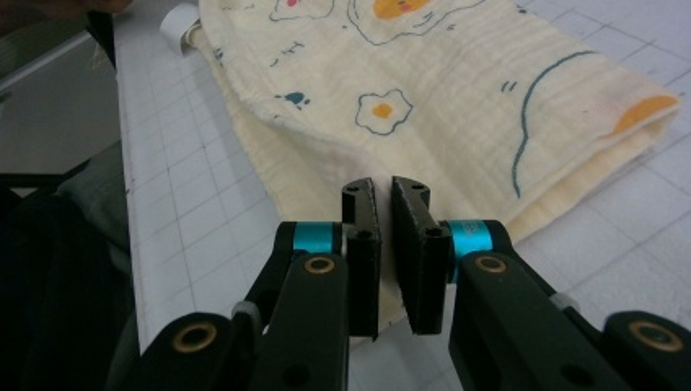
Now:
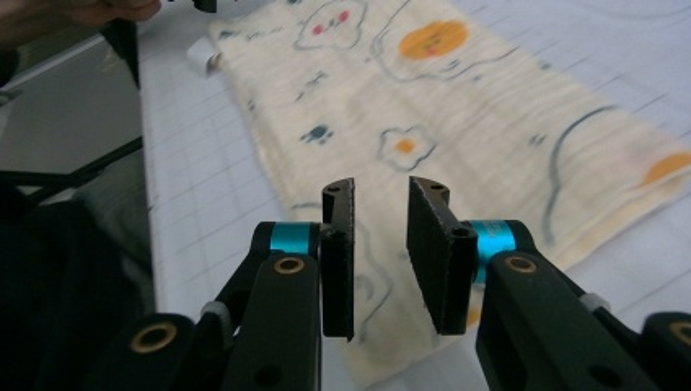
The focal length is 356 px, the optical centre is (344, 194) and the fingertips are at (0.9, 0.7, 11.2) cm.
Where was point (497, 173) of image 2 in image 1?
[466, 122]
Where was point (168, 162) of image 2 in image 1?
[145, 144]
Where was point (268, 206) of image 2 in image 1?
[246, 179]
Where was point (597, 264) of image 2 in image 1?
[583, 217]
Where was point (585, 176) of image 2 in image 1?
[556, 124]
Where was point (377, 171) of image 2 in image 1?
[354, 137]
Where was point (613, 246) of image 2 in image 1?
[601, 197]
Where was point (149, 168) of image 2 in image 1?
[125, 152]
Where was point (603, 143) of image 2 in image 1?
[577, 88]
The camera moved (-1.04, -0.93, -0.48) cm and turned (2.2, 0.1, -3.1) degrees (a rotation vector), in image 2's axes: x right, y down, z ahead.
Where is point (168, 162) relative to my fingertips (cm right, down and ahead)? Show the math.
In image 1: (145, 144)
Lens distortion: small
With the camera's turn undone = (145, 144) rotated by (-2.2, -0.1, 3.1) degrees = (148, 147)
Shift in x = 148 - 168 = -20 px
Pixels from centre = 148 - 344 = -196 px
Depth = (focal length * move right - pixels from centre * move ahead) / shift = (356 * (-1.04) - (-196) * (-0.48)) / (-20) = (-370.24 - 94.08) / (-20) = -464.32 / (-20) = 23.2 cm
Right of the camera ~ -11.6 cm
Down from the camera ~ -2.2 cm
From the fingertips = (right, down, depth) - fingertips = (-11.6, -2.2, 23.2) - (0.9, 0.7, 11.2) = (-12.5, -2.9, 12.0) cm
Between the fingers? no
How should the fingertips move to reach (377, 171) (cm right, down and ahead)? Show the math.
In image 1: (354, 137)
Lens distortion: small
With the camera's turn undone = (354, 137) rotated by (-2.2, -0.1, 3.1) degrees = (356, 152)
Shift in x = 356 - 377 = -21 px
Pixels from centre = 356 - 344 = 12 px
Depth = (focal length * move right - pixels from centre * move ahead) / shift = (356 * (-1.04) - 12 * (-0.48)) / (-21) = (-370.24 - (-5.76)) / (-21) = -364.48 / (-21) = 17.4 cm
Right of the camera = (x - centre x) * depth / focal length = (377 - 344) * 17.4 / 356 = 1.6 cm
Down from the camera = (y - centre y) * depth / focal length = (171 - 194) * 17.4 / 356 = -1.1 cm
From the fingertips = (right, down, depth) - fingertips = (1.6, -1.1, 17.4) - (0.9, 0.7, 11.2) = (0.7, -1.8, 6.2) cm
Between the fingers? no
